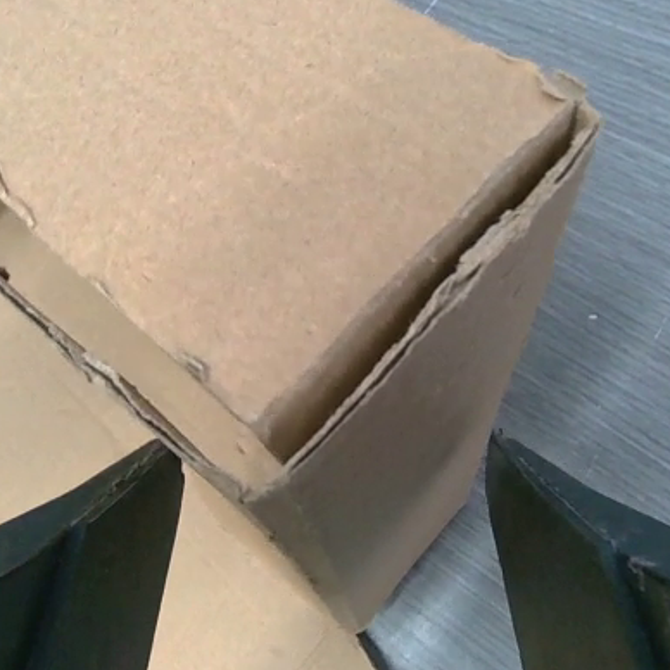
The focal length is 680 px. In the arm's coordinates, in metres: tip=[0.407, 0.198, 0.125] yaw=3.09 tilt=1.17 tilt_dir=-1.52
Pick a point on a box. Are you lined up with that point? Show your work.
Box: pixel (275, 202)
Going straight down, the gripper lands at: (327, 448)
Offset right in the picture ≈ 0.013 m, ignoring height (the point only appears left of the landing spot because of the viewpoint)
Offset up in the picture ≈ 0.018 m
Picture right, in the arm's axes = (cos(yaw), sin(yaw)) = (cos(3.09), sin(3.09)) = (-0.999, 0.052)
Picture up, in the arm's axes = (-sin(yaw), cos(yaw)) = (-0.052, -0.999)
Move = offset right × picture right + offset up × picture up = 0.013 × (-0.999, 0.052) + 0.018 × (-0.052, -0.999) = (-0.014, -0.017) m
Target = tip + move = (0.407, 0.198) + (-0.014, -0.017) = (0.393, 0.181) m
Distance to move = √((-0.014)² + (-0.017)²) = 0.022 m
Lined up (within 0.02 m)? 0.022 ≥ 0.02, so no
